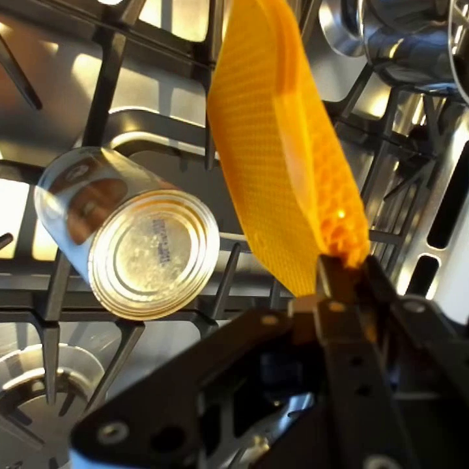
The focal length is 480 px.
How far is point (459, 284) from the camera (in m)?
0.670
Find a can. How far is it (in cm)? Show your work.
Location: (131, 228)
Edge pixels: (90, 287), (155, 174)
Span in pixels = sqrt((155 - 90)**2 + (287 - 174)**2) = 130 px
Actual span ~ 6.9 cm
Distance = focal length * actual span / span in pixels = 480 * 6.9 / 130 = 25.5 cm
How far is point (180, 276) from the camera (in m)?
0.265
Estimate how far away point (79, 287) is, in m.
0.376
